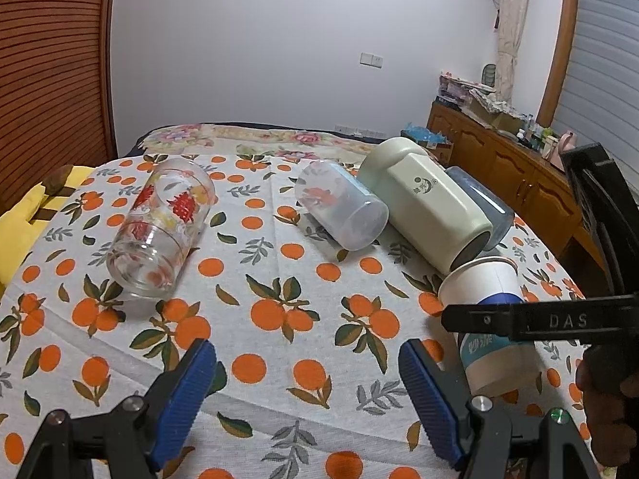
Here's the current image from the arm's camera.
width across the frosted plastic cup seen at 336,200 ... 5 cm
